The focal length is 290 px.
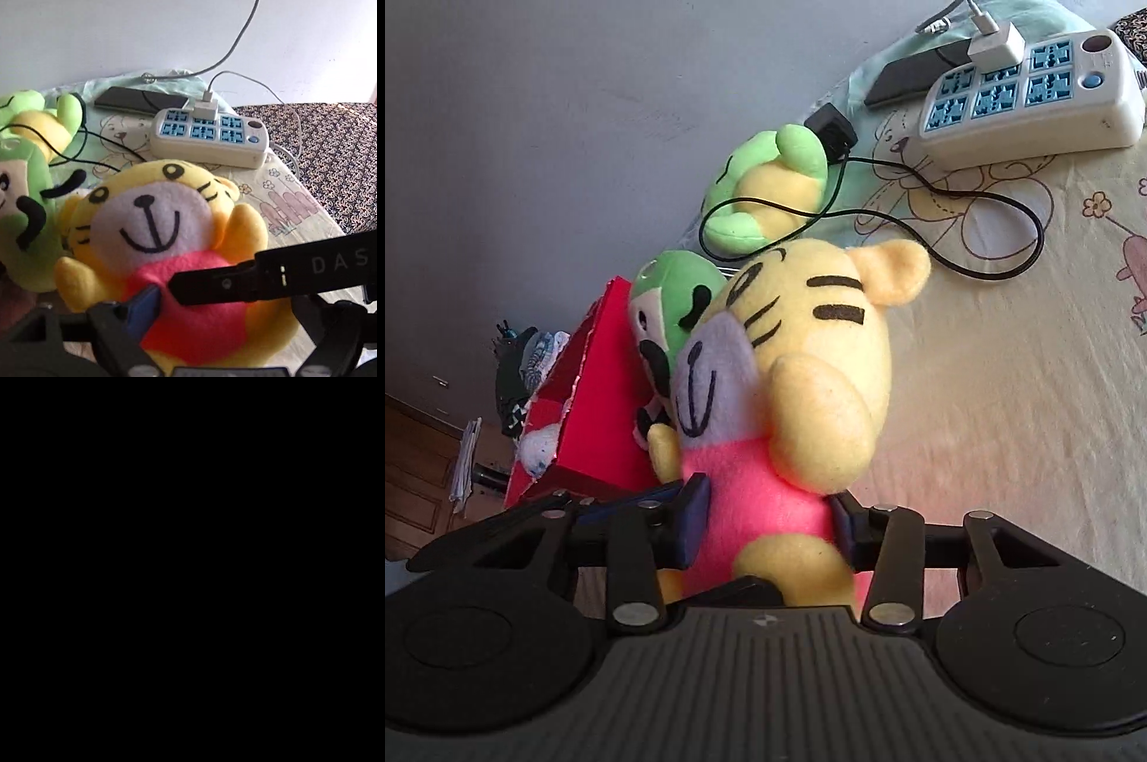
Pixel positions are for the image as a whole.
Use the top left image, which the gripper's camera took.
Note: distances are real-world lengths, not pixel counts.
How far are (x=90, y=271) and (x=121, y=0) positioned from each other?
55.0 cm

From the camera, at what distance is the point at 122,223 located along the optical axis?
0.564 feet

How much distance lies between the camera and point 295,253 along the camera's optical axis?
0.099 meters

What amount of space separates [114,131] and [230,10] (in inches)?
16.18

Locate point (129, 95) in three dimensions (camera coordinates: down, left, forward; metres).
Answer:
(-0.173, 0.114, 0.525)

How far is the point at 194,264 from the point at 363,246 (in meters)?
0.096

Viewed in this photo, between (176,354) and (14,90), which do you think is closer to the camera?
(176,354)

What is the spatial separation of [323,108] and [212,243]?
0.891m

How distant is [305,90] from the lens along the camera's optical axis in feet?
2.840

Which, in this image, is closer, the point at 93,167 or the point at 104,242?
the point at 104,242

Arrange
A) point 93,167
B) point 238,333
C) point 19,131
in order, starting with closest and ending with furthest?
point 238,333
point 19,131
point 93,167

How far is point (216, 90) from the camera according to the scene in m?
0.746

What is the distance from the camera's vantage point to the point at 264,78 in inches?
30.62

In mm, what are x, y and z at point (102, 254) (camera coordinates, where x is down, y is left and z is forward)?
(38, 52, 168)

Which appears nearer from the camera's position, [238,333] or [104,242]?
[238,333]

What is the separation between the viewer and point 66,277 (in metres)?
0.148

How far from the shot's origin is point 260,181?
0.387 m

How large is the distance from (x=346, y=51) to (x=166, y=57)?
61.6cm

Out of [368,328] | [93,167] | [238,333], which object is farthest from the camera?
[93,167]

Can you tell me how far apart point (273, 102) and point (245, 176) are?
0.554 metres

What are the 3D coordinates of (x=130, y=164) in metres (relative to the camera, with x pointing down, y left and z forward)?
(-0.033, 0.080, 0.398)

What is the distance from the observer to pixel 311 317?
9.9 cm

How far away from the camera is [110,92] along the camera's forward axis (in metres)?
0.529
